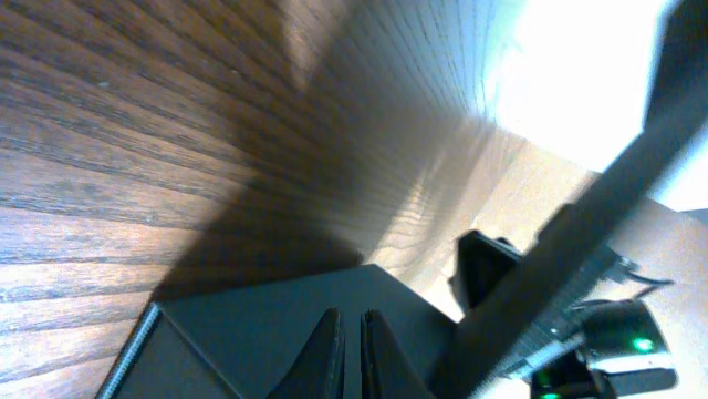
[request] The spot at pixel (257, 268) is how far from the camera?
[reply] 15.6 centimetres
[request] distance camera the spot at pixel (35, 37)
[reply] 5.7 centimetres
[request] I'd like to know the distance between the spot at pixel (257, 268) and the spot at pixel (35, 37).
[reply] 11.4 centimetres
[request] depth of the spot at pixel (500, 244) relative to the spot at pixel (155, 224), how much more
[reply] 16.6 centimetres
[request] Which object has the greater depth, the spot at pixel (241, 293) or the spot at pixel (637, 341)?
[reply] the spot at pixel (637, 341)
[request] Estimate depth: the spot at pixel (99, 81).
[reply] 6.7 centimetres
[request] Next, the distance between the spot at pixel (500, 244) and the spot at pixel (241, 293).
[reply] 19.2 centimetres
